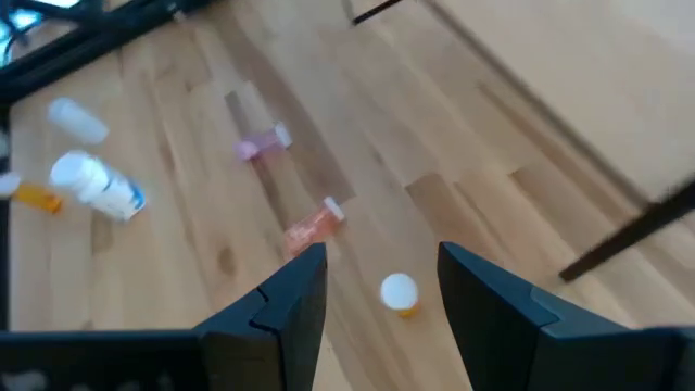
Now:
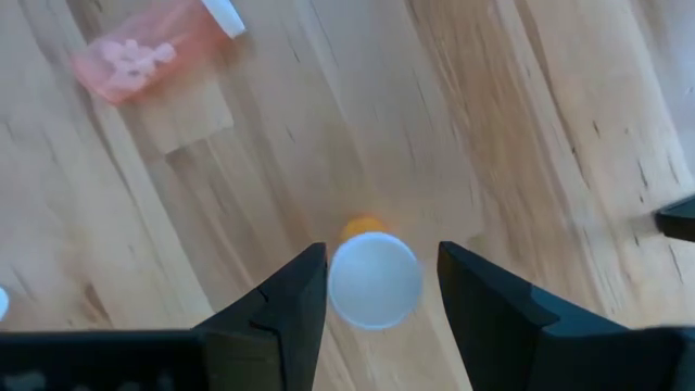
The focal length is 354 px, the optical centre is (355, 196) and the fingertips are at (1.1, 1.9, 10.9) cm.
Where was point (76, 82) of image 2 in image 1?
[276, 246]
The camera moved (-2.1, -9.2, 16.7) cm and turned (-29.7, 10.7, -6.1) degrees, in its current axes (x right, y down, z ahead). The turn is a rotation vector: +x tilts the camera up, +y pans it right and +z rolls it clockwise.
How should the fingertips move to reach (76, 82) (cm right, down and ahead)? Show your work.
Match in image 1: (276, 246)
Lens distortion: small
Corrected for the turn = (276, 246) rotated by (29.7, -10.7, 6.1) degrees = (197, 38)
Disparity in x = 197 - 76 = 121 px
Pixels from centre = 197 - 355 = -158 px
Depth = (focal length * move right - pixels from centre * move ahead) / disparity = (354 * (-2.1) - (-158) * 16.7) / 121 = (-743.4 - (-2638.6)) / 121 = 1895.2 / 121 = 15.7 cm
Right of the camera ~ -12.6 cm
Down from the camera ~ -5.2 cm
From the fingertips = (right, down, depth) - fingertips = (-12.6, -5.2, 15.7) - (1.1, 1.9, 10.9) = (-13.7, -7.1, 4.8) cm
Between the fingers? no
